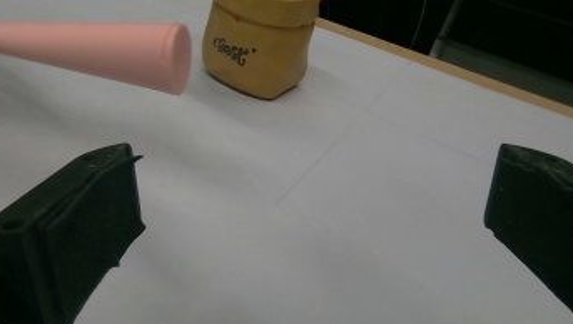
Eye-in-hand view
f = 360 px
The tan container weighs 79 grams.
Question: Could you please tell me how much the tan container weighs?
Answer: The tan container weighs 79 grams.

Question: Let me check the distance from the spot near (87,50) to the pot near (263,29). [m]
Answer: Approximately 0.121 m

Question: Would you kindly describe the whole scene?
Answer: Two dark gripper fingers reach in from the left and right over a white surface. A pink rounded object extends in from the upper left, and a tan container with dark lettering stands near the top. The surface has a light brown edge, with a dark area beyond it.

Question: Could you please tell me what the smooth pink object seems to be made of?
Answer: It seems to be made of plastic.

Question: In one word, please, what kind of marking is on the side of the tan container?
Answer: Writing

